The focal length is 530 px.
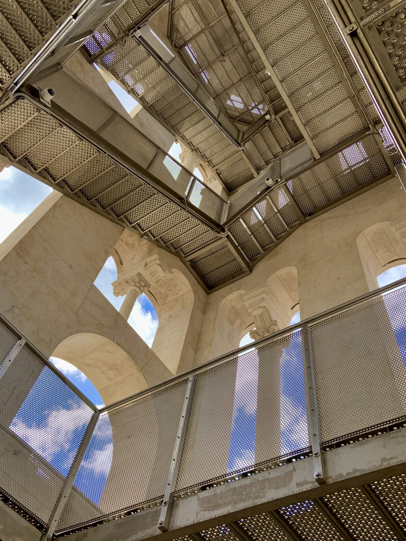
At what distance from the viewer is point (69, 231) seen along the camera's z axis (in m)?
12.6

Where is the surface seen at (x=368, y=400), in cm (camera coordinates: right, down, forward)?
(174, 138, 554)

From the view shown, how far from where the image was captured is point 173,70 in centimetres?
1555

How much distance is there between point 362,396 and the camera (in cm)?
562

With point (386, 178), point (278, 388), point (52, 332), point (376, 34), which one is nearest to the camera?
point (376, 34)

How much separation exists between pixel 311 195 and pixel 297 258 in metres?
2.38

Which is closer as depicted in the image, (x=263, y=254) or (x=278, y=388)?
(x=278, y=388)

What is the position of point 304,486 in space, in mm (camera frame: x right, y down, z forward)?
(1034, 2192, 5284)

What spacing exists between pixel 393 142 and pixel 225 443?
3851mm

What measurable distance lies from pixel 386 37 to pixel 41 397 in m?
6.05

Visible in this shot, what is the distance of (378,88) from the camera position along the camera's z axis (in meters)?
5.08

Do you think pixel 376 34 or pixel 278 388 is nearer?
pixel 376 34

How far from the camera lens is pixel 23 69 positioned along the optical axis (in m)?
8.34

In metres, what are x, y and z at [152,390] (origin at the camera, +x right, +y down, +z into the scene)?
(-0.76, 1.80, 7.82)

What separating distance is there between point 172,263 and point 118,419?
857 cm

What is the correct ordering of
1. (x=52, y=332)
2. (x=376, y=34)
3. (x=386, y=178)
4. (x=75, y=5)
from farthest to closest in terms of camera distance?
(x=386, y=178), (x=52, y=332), (x=75, y=5), (x=376, y=34)

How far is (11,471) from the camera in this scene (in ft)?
21.5

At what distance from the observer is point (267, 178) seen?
14.3 metres

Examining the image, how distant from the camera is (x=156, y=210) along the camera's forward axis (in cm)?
1419

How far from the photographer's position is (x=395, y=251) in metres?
14.4

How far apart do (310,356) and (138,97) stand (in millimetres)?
13439

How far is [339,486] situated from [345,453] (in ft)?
1.08

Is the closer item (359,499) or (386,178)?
(359,499)
